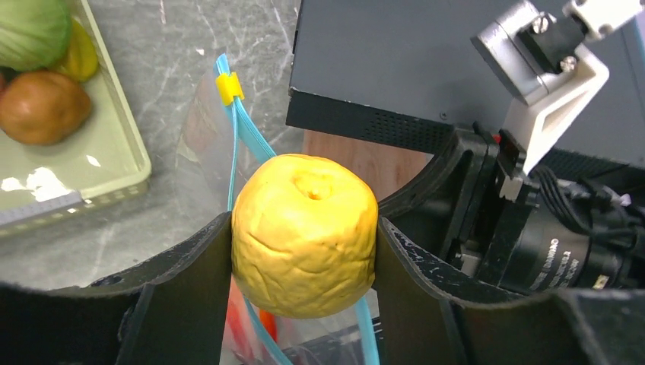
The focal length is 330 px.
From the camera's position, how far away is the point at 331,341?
0.421 metres

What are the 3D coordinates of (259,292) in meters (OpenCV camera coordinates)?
(-0.023, 0.039, 0.120)

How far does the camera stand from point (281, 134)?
0.497 metres

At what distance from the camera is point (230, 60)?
506mm

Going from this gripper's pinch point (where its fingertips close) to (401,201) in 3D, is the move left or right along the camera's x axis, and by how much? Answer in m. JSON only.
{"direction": "right", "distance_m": 0.050}

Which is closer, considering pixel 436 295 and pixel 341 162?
pixel 436 295

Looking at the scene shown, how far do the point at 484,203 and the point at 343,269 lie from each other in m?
0.082

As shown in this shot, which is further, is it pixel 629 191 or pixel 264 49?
pixel 264 49

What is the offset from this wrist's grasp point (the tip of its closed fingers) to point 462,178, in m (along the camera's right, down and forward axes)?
(0.072, -0.020, 0.003)

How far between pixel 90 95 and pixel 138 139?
138 millimetres

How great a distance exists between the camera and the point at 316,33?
0.210 m

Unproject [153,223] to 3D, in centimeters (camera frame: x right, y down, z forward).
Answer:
(-20.1, 4.6, 39.0)

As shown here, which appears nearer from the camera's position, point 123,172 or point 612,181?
point 612,181

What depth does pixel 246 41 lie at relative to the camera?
531mm

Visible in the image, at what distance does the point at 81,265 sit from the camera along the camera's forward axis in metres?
0.350

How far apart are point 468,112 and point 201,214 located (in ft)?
1.082

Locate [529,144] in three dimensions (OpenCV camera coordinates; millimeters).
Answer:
(89, -17, 140)

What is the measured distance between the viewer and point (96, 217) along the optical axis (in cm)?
37.0

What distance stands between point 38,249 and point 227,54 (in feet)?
1.157

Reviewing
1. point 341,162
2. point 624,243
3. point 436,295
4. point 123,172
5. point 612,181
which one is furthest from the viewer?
point 341,162

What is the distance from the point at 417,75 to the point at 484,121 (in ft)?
0.176

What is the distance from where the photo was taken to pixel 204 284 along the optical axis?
102 mm

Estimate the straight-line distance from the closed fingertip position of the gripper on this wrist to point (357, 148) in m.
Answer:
0.389

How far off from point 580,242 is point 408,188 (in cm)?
8.2

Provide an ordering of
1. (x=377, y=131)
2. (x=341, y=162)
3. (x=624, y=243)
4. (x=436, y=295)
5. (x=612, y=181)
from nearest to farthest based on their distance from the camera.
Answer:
(x=436, y=295), (x=624, y=243), (x=377, y=131), (x=612, y=181), (x=341, y=162)

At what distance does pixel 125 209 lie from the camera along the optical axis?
0.384 metres

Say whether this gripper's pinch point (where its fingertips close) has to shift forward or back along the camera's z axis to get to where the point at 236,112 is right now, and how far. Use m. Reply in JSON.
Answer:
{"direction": "forward", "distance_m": 0.023}
